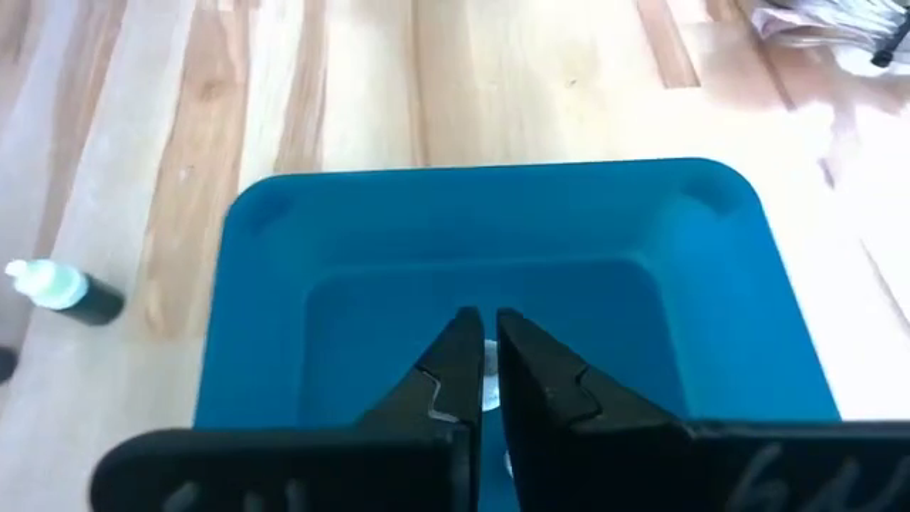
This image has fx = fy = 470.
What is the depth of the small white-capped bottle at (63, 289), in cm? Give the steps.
Actual size ≈ 1.9 cm
Edge pixels: (55, 311), (72, 267)
Apparent size = √((72 - 55)² + (311 - 267)²) = 47 px
Distance = focal length × actual size / apparent size = 470 × 1.9 / 47 = 19.0 cm
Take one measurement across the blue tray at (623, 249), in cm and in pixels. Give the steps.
Actual size ≈ 18.4 cm
Edge pixels: (213, 298), (790, 288)
Apparent size = √((790 - 213)² + (298 - 288)²) = 577 px
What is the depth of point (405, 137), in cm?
25.2
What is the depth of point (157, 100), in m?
0.264
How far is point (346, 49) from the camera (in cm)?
28.0
